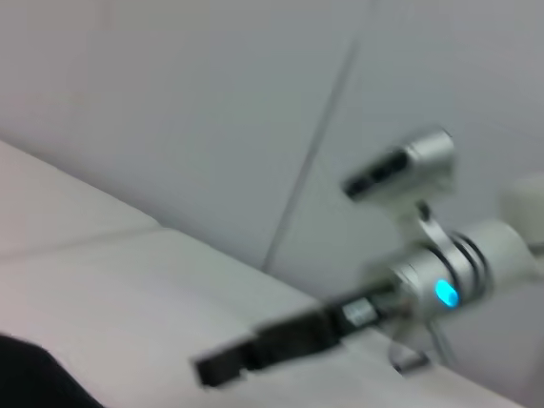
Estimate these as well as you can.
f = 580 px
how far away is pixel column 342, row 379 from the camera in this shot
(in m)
0.599 m
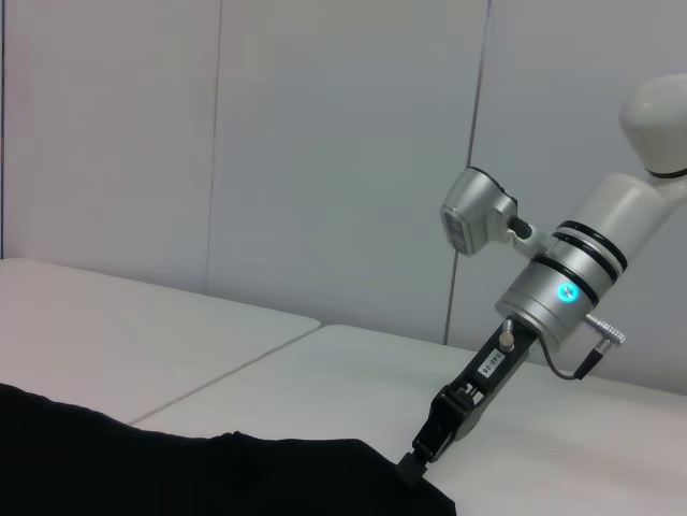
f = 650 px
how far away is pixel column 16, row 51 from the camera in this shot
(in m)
1.014 m
